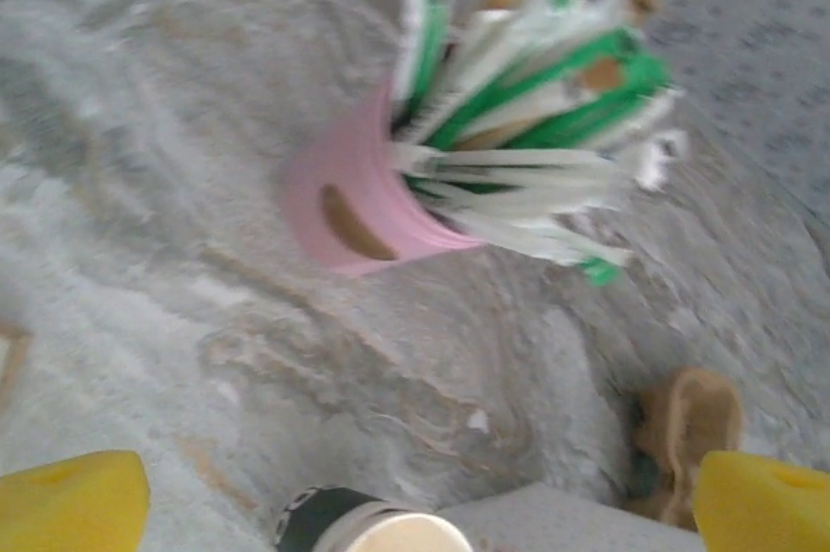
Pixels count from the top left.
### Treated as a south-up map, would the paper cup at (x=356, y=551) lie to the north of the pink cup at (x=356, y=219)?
yes

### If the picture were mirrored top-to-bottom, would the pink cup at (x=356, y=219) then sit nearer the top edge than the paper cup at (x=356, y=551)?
no

